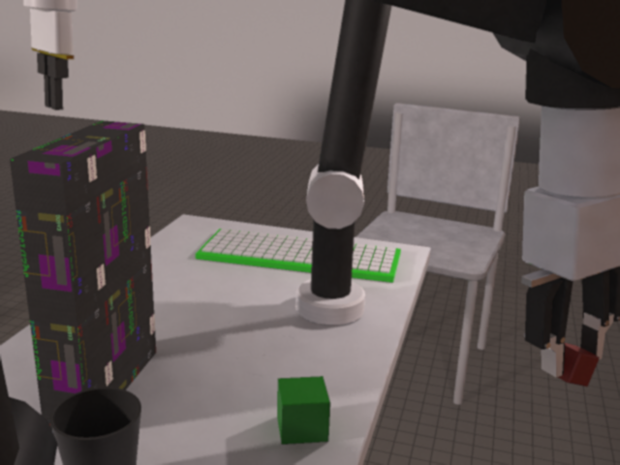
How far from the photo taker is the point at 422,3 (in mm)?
425

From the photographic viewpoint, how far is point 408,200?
13.606 ft

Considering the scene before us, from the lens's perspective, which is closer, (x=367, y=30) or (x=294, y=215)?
(x=367, y=30)

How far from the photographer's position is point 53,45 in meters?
0.942

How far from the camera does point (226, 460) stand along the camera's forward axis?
76.1 centimetres

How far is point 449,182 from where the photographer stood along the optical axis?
7.920 ft

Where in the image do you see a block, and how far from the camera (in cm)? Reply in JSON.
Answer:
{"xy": [578, 365], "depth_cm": 54.0}

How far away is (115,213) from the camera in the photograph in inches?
31.45

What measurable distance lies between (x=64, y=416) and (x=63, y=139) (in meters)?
0.291

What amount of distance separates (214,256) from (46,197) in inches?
22.59

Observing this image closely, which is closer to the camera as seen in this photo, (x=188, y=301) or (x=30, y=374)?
(x=30, y=374)

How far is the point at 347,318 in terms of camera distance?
1049 millimetres

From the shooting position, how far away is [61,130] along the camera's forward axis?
5492 millimetres

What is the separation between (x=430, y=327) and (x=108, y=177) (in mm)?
2079

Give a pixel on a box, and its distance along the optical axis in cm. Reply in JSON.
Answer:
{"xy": [86, 259], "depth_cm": 74.4}

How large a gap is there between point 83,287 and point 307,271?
53.6 cm

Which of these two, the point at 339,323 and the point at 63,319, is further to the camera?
the point at 339,323

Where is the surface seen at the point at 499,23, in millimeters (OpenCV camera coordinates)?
(118, -130, 438)

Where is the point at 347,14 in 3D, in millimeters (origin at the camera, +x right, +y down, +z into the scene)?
(49, -287, 922)
